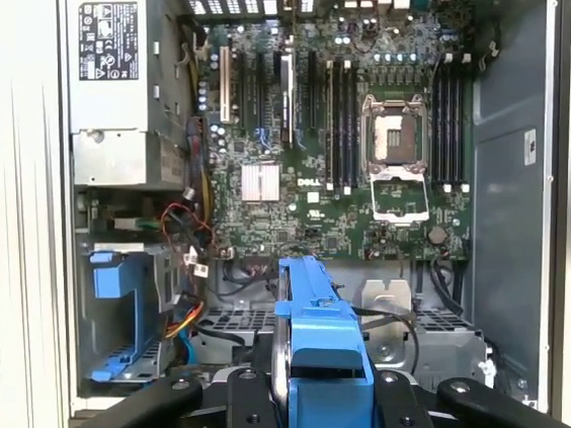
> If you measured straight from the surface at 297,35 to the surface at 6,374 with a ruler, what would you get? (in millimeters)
Close to 568 millimetres.
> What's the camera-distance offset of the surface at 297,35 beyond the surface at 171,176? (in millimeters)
It's 74 millimetres deeper.
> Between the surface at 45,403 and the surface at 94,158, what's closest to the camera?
I'd say the surface at 94,158.
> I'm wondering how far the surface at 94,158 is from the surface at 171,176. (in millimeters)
About 86 millimetres, straight-line.
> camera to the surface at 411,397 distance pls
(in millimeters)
About 99 millimetres from the camera.
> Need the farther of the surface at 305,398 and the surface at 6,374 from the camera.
The surface at 6,374 is the more distant one.
